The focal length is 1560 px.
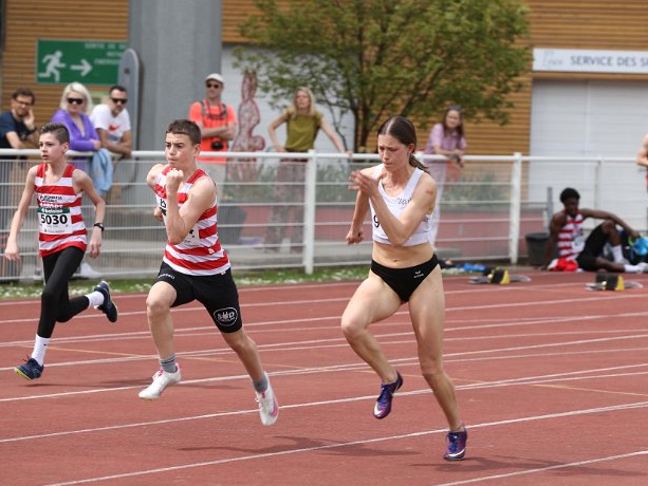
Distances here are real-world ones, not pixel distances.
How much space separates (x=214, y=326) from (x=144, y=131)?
754 centimetres

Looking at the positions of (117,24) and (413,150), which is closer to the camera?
(413,150)

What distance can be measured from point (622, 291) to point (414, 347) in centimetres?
630

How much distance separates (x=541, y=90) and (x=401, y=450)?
1067 inches

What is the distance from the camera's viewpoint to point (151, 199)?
18837 millimetres

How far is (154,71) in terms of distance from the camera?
22.0 metres

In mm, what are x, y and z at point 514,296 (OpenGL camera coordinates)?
(2272, -637, -18606)

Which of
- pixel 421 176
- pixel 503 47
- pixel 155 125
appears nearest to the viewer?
pixel 421 176

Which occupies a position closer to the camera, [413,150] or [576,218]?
[413,150]

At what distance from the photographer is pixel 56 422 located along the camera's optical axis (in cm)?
967

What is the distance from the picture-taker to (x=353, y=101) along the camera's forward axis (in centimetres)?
2659

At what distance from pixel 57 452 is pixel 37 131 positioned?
35.1 feet

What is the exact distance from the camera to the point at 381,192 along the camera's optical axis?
8675 mm

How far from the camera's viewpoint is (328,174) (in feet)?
67.2

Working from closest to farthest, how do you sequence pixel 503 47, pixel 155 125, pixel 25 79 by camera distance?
1. pixel 155 125
2. pixel 503 47
3. pixel 25 79

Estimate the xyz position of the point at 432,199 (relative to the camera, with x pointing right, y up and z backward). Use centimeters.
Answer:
(61, 24, -871)

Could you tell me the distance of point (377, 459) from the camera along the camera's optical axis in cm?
861

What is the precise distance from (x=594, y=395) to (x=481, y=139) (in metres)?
24.2

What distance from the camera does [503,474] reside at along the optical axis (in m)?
8.20

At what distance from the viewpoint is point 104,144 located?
17895mm

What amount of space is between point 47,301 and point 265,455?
11.3ft

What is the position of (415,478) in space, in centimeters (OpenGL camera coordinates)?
(48, -122, -808)

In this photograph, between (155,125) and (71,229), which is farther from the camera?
(155,125)
